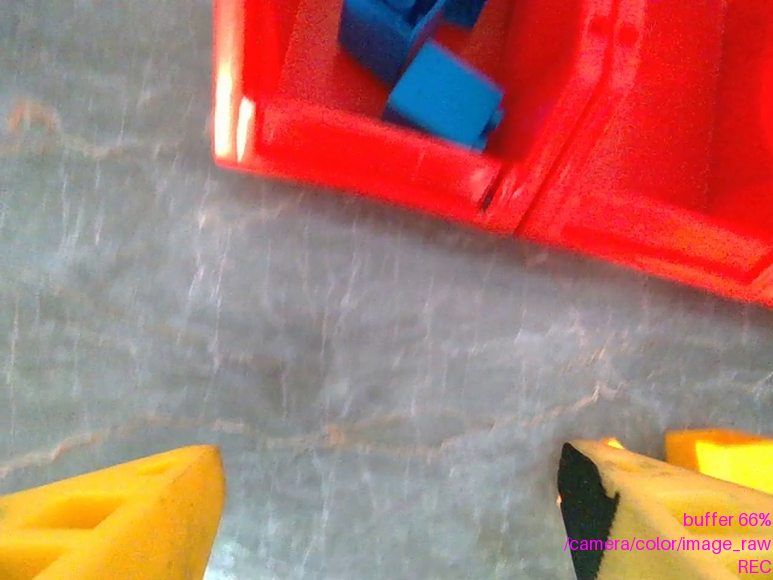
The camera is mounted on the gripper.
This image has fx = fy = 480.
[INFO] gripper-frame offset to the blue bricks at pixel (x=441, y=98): Right by 0.021 m; up by 0.059 m; forward by 0.133 m.
